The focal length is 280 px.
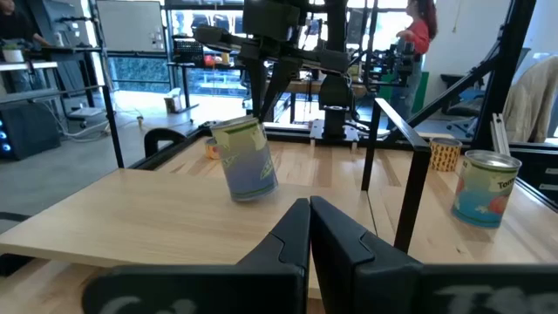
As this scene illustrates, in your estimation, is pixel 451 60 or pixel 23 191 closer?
pixel 23 191

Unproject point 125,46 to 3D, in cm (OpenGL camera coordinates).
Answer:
(-218.3, 158.6, -390.1)

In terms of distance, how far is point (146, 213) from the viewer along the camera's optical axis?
34.6 cm

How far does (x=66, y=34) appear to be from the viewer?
138.26 inches

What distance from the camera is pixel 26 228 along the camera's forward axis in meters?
0.308

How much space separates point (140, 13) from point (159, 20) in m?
0.272

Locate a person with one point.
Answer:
(418, 36)

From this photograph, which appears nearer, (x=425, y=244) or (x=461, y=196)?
(x=425, y=244)

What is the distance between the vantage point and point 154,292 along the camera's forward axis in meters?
0.036

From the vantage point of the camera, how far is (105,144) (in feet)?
10.117

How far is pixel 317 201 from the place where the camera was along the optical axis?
0.103 meters

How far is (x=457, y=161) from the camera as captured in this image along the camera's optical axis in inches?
25.24

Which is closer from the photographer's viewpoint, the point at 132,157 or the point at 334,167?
the point at 334,167

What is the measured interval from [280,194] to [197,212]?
11.4 centimetres

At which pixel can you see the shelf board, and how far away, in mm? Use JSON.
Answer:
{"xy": [192, 220], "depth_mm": 336}

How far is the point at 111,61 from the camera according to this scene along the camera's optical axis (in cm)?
404.5

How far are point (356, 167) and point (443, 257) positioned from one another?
0.935 feet

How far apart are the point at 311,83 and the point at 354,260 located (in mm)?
1924

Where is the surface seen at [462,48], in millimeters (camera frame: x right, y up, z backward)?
(2190, 1360, -3390)
